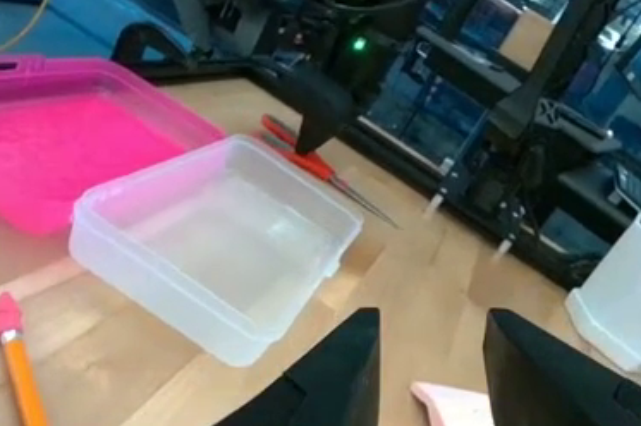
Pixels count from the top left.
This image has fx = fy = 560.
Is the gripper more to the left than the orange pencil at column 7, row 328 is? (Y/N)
N
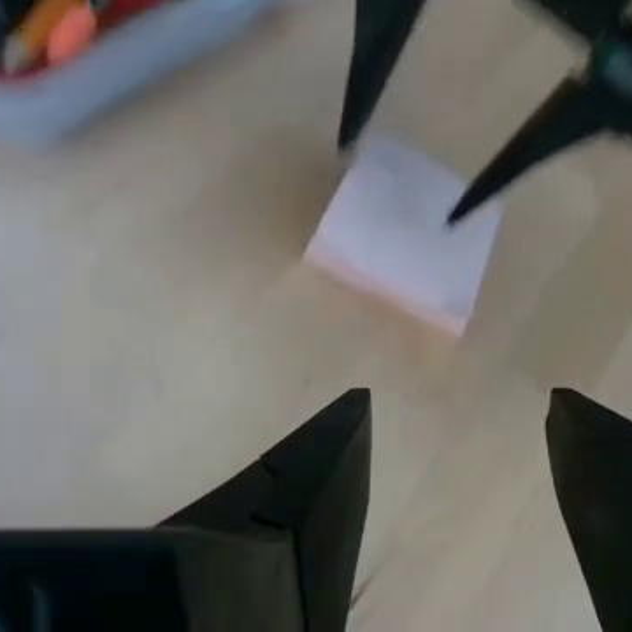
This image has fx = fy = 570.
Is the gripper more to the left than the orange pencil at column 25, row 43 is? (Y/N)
N
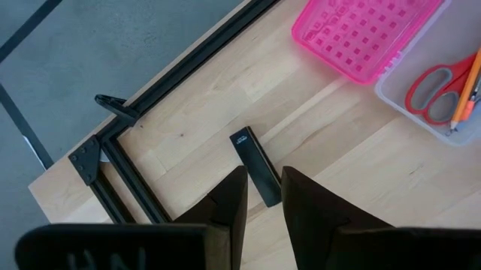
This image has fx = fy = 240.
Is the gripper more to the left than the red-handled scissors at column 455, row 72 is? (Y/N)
Y
